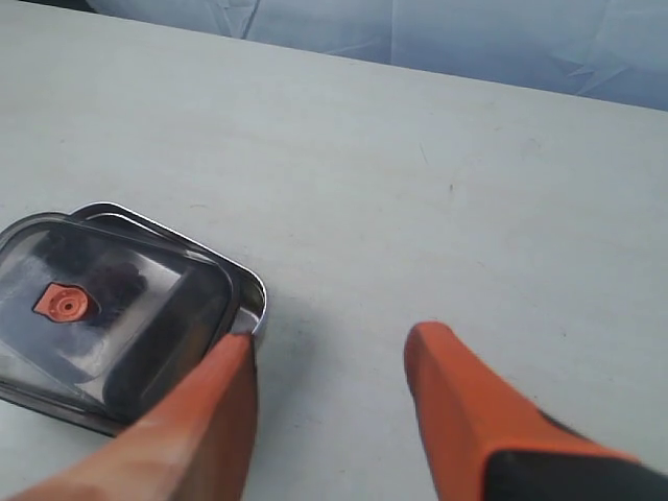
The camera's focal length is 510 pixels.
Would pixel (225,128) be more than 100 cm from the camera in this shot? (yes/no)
No.
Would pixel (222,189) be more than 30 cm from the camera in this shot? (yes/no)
Yes.
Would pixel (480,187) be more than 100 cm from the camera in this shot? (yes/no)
No.
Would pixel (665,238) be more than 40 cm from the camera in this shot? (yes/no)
Yes.
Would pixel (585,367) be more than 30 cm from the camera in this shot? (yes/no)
Yes.
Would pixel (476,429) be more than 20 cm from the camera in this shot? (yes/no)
No.
